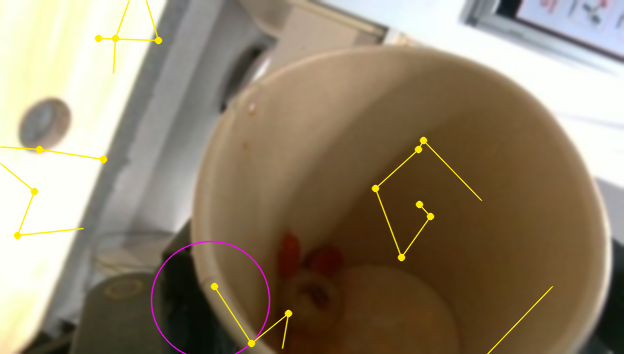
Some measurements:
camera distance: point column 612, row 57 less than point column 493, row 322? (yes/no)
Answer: No
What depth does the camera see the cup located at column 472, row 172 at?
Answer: 11.4 centimetres
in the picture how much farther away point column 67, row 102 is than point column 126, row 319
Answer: 31.0 centimetres
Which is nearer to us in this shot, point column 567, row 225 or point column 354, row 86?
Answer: Point column 567, row 225
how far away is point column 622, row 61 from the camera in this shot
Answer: 127.9 centimetres
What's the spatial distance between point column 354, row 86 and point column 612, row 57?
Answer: 157.5 centimetres
